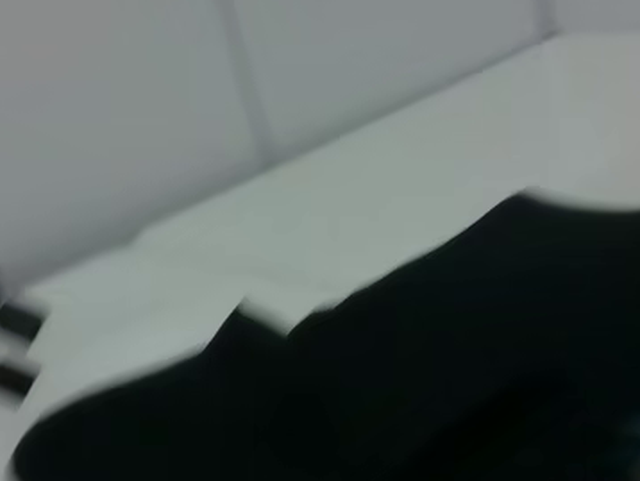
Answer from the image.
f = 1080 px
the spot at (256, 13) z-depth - 39 inches.
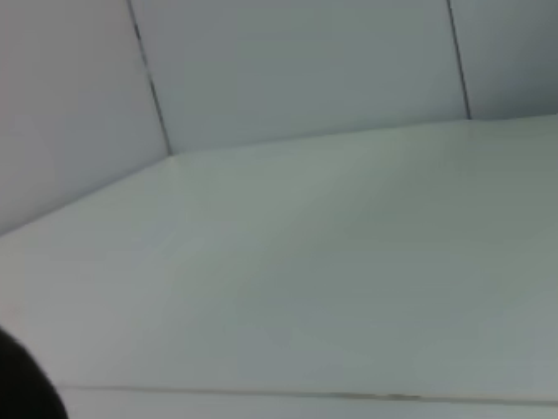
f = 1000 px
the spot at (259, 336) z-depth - 24 inches.
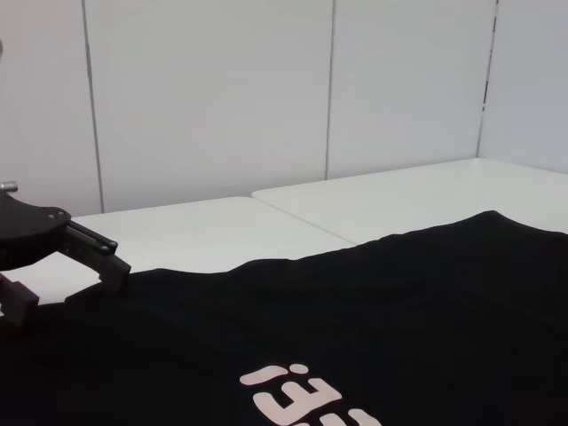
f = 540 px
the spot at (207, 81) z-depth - 33 inches.
